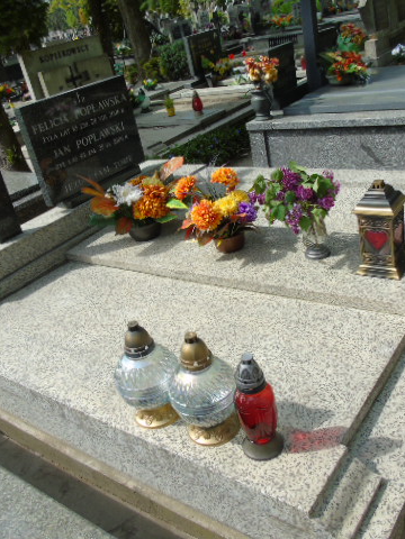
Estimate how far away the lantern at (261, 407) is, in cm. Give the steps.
Opposite edges: (246, 353), (266, 460)
Physical size ≈ 24.7 cm
Size in the image = √((266 - 246)² + (460 - 353)²) = 109 px
Focal length ≈ 520 px
Distance from the camera = focal length × physical size / size in the image = 520 × 24.7 / 109 = 117.8 cm
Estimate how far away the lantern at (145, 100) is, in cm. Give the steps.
Opposite edges: (142, 87), (146, 112)
Physical size ≈ 25.9 cm
Size in the image = √((146 - 142)² + (112 - 87)²) = 25 px
Distance from the camera = focal length × physical size / size in the image = 520 × 25.9 / 25 = 538.7 cm
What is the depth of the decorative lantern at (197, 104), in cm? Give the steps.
Opposite edges: (195, 90), (199, 115)
Physical size ≈ 25.7 cm
Size in the image = √((199 - 195)² + (115 - 90)²) = 25 px
Distance from the camera = focal length × physical size / size in the image = 520 × 25.7 / 25 = 534.6 cm
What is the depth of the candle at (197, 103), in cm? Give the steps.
Opposite edges: (195, 90), (199, 114)
Physical size ≈ 24.7 cm
Size in the image = √((199 - 195)² + (114 - 90)²) = 24 px
Distance from the camera = focal length × physical size / size in the image = 520 × 24.7 / 24 = 535.2 cm
